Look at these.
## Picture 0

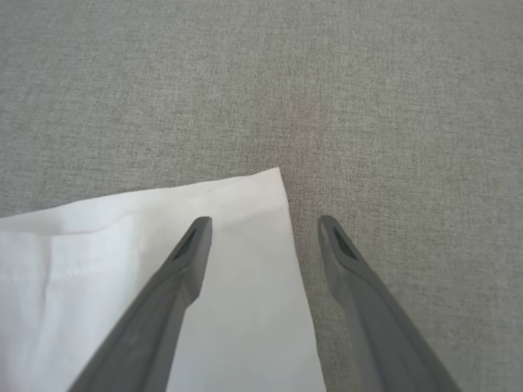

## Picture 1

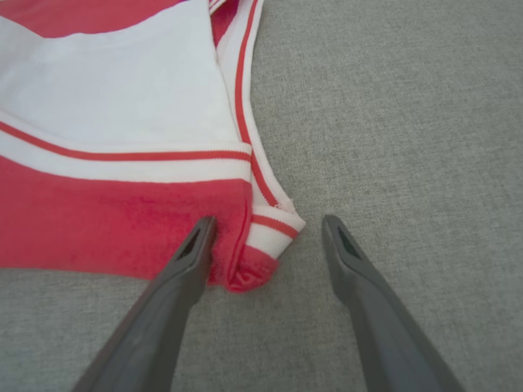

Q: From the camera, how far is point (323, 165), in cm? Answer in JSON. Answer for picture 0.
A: {"result_cm": 13.2}
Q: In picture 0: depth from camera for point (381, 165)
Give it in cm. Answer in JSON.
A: {"result_cm": 13.1}
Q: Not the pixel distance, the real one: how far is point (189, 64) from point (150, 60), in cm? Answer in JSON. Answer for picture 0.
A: {"result_cm": 2.3}
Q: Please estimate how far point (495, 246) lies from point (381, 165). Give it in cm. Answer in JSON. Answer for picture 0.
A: {"result_cm": 6.6}
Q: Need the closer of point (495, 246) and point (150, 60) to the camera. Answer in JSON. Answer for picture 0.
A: {"result": "point (495, 246)"}
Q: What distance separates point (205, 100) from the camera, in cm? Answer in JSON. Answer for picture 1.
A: {"result_cm": 12.5}
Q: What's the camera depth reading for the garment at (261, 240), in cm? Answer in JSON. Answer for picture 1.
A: {"result_cm": 9.4}
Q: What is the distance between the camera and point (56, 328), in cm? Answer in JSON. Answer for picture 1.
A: {"result_cm": 9.9}
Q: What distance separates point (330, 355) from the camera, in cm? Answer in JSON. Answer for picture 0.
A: {"result_cm": 11.1}
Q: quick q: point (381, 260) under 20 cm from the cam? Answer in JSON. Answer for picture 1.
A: {"result": true}
